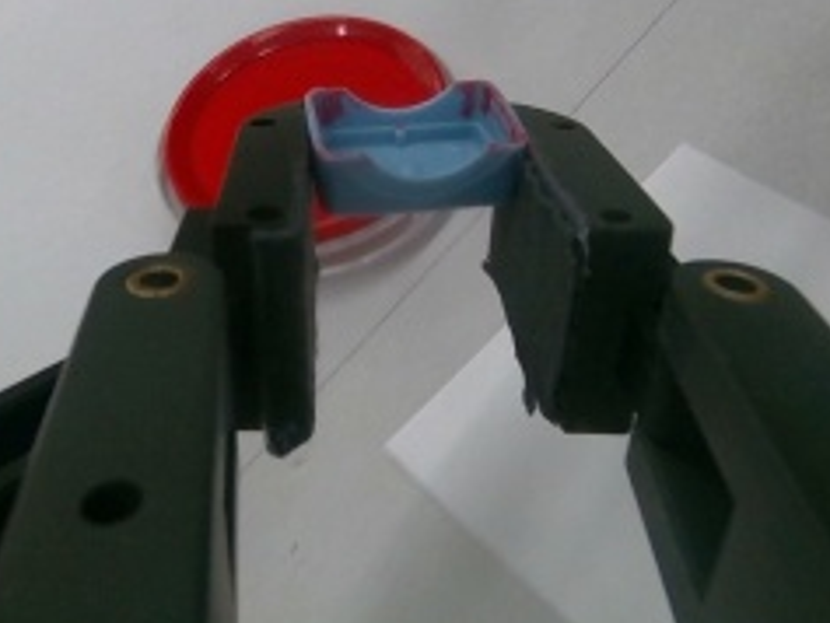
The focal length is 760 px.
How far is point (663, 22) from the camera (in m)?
0.21
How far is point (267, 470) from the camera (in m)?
0.16
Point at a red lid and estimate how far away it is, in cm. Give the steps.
Position in the image: (309, 54)
Edges: (163, 154), (405, 35)
Span in the image = √((405 − 163)² + (154 − 35)²) = 270 px
True span ≈ 7.1 cm
Depth = focal length × true span / span in the image = 760 × 7.1 / 270 = 20.0 cm
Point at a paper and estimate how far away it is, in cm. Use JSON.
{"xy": [530, 484], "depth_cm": 14.9}
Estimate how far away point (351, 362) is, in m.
0.17
